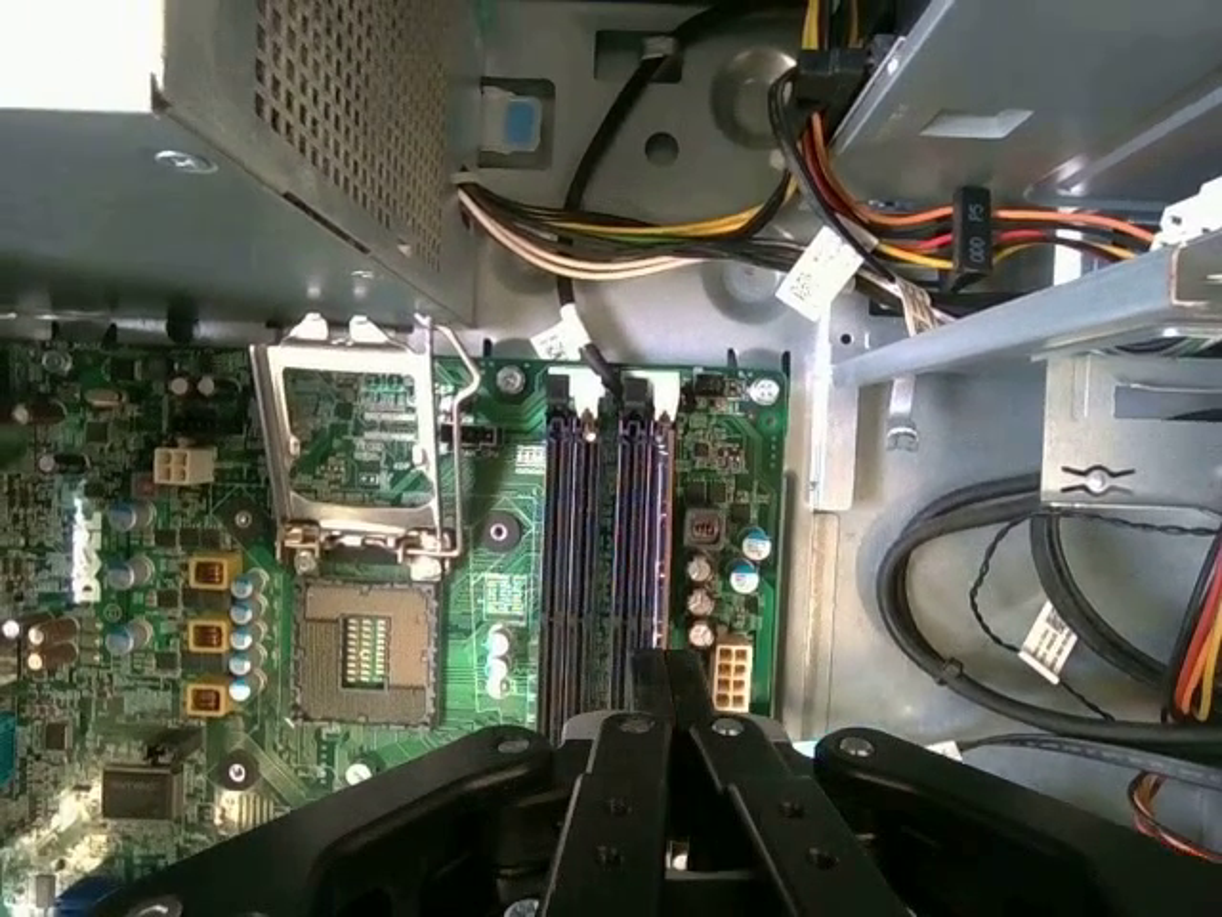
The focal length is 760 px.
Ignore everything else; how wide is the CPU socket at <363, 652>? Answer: Around 40 millimetres.
